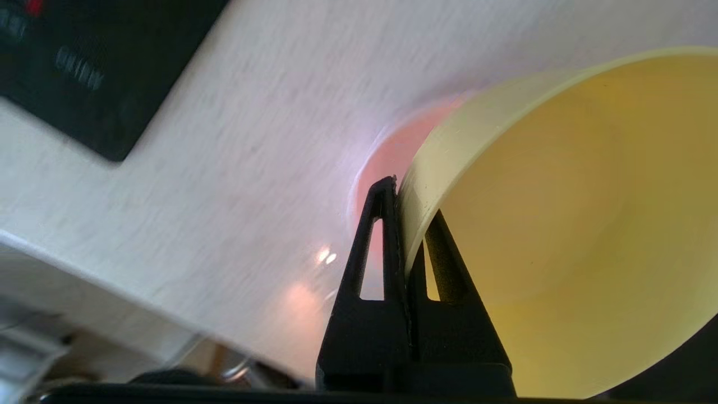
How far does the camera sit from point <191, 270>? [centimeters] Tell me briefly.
Roughly 27.3 cm from the viewpoint.
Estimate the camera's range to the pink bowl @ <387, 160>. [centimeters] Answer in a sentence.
It's roughly 23.4 cm from the lens.
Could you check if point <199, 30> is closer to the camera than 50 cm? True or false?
True
